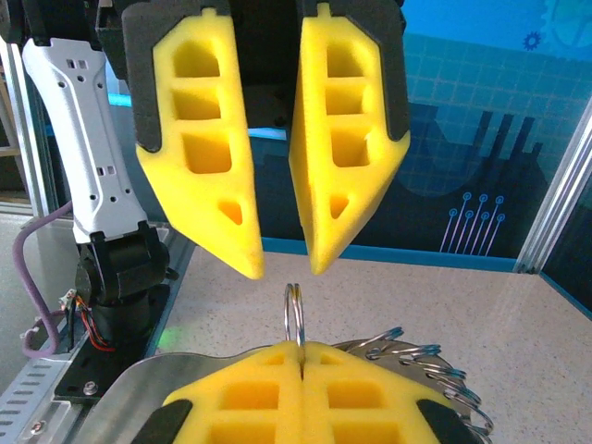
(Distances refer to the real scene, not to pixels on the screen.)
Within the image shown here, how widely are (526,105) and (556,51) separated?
0.319ft

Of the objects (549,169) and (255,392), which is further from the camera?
(549,169)

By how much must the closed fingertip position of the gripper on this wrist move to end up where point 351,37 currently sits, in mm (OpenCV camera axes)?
(13, -84, 1)

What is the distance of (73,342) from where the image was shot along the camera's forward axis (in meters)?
0.434

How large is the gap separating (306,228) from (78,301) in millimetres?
408

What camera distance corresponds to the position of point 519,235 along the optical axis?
80.8 cm

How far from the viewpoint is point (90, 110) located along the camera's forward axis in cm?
35.1

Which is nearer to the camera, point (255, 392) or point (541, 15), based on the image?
point (255, 392)

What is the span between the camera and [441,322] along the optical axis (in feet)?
1.865

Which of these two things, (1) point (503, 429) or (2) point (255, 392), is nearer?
(2) point (255, 392)

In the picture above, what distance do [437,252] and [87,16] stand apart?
0.740m

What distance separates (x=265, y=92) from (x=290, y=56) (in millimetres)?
16

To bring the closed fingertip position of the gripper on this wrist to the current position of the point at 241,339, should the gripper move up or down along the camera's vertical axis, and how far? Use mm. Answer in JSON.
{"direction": "down", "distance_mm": 116}

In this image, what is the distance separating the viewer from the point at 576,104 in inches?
26.93

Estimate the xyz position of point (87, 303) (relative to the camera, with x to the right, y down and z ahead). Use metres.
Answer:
(-0.223, 0.083, 0.382)

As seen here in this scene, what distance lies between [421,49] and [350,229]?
2.148 ft

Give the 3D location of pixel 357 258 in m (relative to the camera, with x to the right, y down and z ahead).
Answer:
(0.129, 0.070, 0.778)

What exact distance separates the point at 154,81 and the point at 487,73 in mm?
725

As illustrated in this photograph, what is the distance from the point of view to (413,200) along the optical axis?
2.478 feet

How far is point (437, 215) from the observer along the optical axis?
0.774 m

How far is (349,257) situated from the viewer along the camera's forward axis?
76.9 cm

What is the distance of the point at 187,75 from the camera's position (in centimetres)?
9.3

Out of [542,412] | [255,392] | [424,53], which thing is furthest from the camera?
[424,53]

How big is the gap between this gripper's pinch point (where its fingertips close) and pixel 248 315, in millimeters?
446

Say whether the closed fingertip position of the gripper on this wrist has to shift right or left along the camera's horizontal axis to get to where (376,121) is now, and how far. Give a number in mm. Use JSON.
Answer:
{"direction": "right", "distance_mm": 19}

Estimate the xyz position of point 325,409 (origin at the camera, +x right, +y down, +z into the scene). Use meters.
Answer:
(0.005, 0.031, 0.060)

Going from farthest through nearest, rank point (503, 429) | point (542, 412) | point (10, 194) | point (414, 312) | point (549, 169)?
point (10, 194), point (549, 169), point (414, 312), point (542, 412), point (503, 429)
